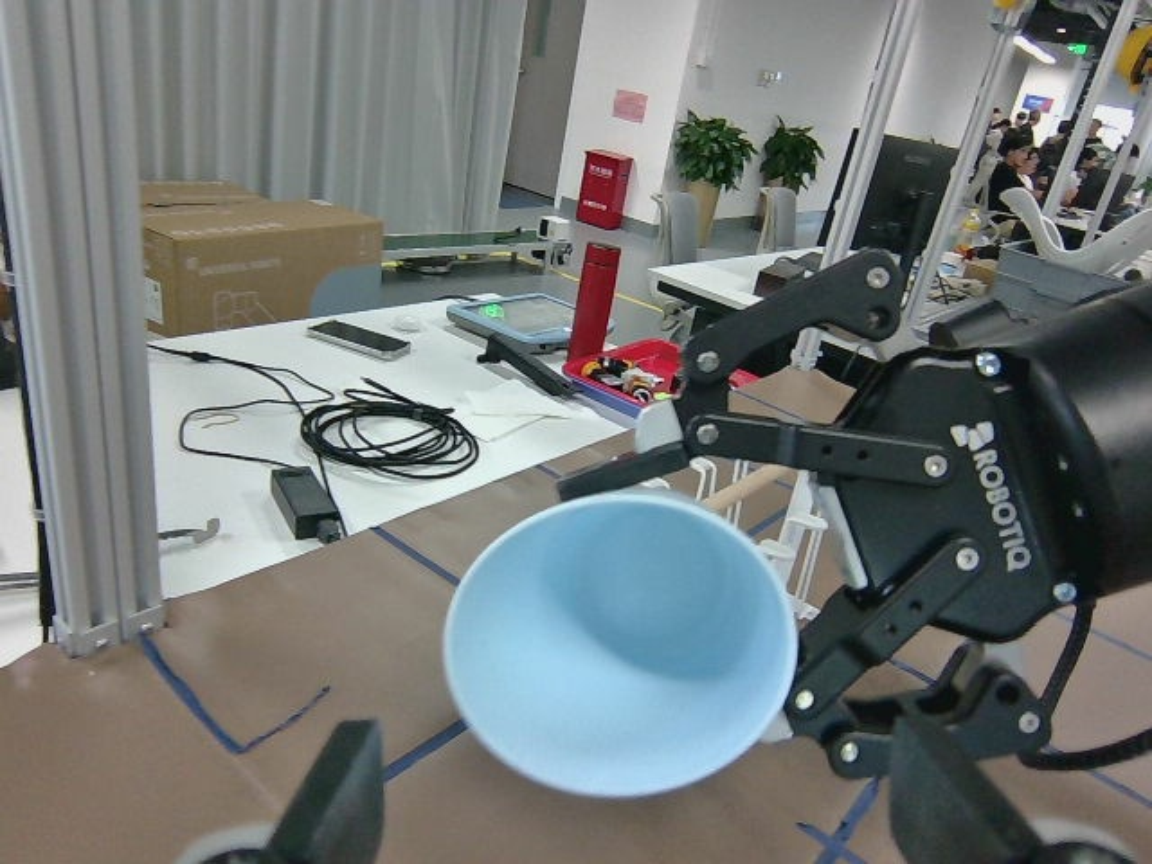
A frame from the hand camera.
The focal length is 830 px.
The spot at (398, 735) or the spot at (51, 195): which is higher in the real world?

the spot at (51, 195)

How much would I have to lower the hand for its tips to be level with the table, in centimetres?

about 32.5 cm

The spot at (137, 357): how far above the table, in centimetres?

about 22.2 cm

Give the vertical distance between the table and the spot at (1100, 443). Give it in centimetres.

about 37.1 cm

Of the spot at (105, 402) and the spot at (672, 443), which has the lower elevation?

the spot at (105, 402)

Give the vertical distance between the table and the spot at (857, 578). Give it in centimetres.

about 31.1 cm

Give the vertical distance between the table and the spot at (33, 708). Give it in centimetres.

about 0.0 cm

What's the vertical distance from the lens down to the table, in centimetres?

about 43.9 cm

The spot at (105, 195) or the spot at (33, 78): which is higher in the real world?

the spot at (33, 78)

